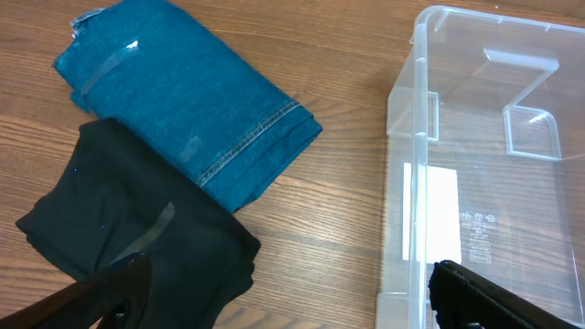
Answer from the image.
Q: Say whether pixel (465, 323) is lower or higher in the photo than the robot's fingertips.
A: Lower.
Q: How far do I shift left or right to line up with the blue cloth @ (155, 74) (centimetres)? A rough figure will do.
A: 17 centimetres left.
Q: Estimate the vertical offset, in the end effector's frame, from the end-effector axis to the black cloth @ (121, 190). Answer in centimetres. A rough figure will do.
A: 9 centimetres down.
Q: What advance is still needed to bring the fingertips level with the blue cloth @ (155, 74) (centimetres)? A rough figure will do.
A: 30 centimetres.
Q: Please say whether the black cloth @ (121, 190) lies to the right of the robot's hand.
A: No.
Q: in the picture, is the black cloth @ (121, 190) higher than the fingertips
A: Yes.
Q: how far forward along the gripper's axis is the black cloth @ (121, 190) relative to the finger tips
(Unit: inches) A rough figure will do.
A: 8 inches.
